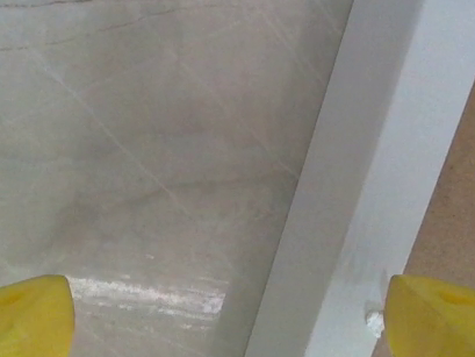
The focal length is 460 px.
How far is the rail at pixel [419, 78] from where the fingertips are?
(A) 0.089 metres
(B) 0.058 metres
B

